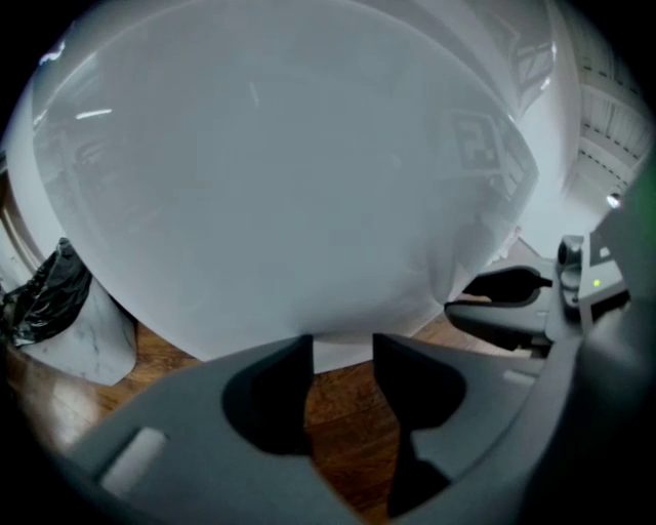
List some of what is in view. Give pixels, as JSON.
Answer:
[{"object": "water dispenser", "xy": [287, 185]}, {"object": "green light", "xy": [598, 283]}]

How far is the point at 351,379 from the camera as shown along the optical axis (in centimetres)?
24.8
